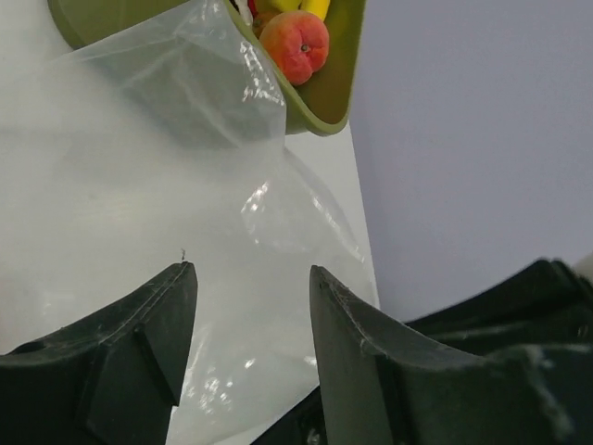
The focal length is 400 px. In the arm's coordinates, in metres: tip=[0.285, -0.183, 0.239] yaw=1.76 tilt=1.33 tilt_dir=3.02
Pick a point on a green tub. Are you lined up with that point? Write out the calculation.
Green tub: at (87, 19)
Where the gripper would land, going straight down: (7, 305)
Error right in the picture ≈ 0.001 m
Error up in the picture ≈ 0.226 m
Picture right, in the arm's axes = (cos(yaw), sin(yaw)) = (cos(1.76), sin(1.76)) = (-0.188, 0.982)
Picture up, in the arm's axes = (-sin(yaw), cos(yaw)) = (-0.982, -0.188)
Move = error right × picture right + error up × picture up = 0.001 × (-0.188, 0.982) + 0.226 × (-0.982, -0.188) = (-0.222, -0.042) m
New position = tip + move = (0.285, -0.183) + (-0.222, -0.042) = (0.063, -0.225) m
Distance to move = √((-0.222)² + (-0.042)²) = 0.226 m
Lined up (within 0.02 m)? 0.226 ≥ 0.02, so no
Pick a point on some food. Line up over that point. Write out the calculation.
Food: at (295, 34)
Where the gripper would land, going straight down: (7, 305)
Error right in the picture ≈ 0.176 m
Error up in the picture ≈ 0.289 m
Picture right, in the arm's axes = (cos(yaw), sin(yaw)) = (cos(1.76), sin(1.76)) = (-0.188, 0.982)
Picture up, in the arm's axes = (-sin(yaw), cos(yaw)) = (-0.982, -0.188)
Move = error right × picture right + error up × picture up = 0.176 × (-0.188, 0.982) + 0.289 × (-0.982, -0.188) = (-0.317, 0.118) m
New position = tip + move = (0.285, -0.183) + (-0.317, 0.118) = (-0.032, -0.065) m
Distance to move = √((-0.317)² + 0.118²) = 0.338 m
Lined up before the move (within 0.02 m)? 0.338 ≥ 0.02, so no
